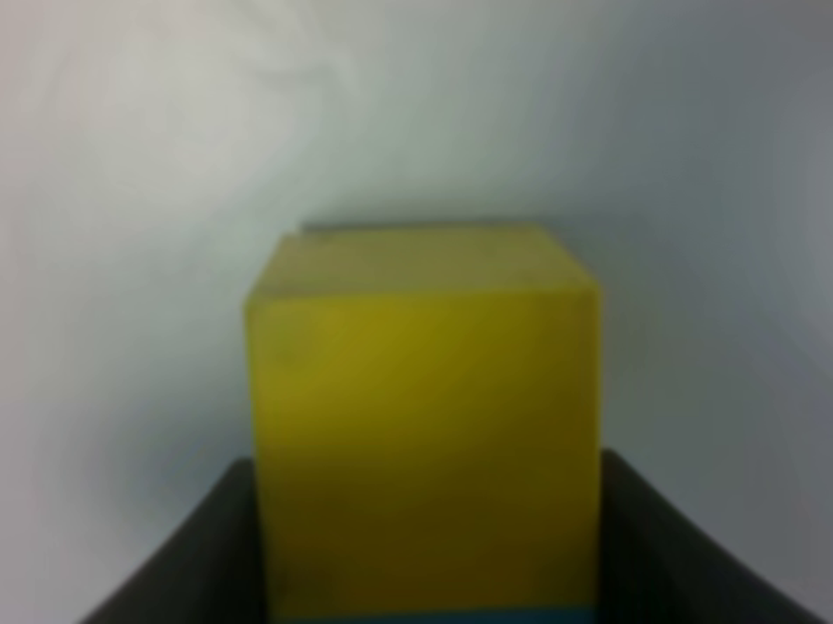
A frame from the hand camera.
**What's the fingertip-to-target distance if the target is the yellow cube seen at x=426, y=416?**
2.1 cm

